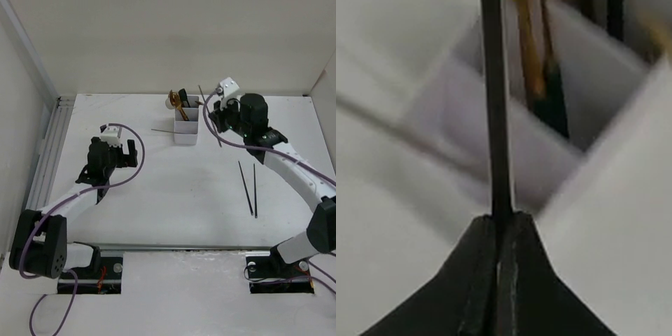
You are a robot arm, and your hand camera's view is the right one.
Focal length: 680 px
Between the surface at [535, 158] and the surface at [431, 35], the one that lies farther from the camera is the surface at [431, 35].
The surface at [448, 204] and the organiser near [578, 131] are 91 mm apart.
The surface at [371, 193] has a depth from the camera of 418 mm.
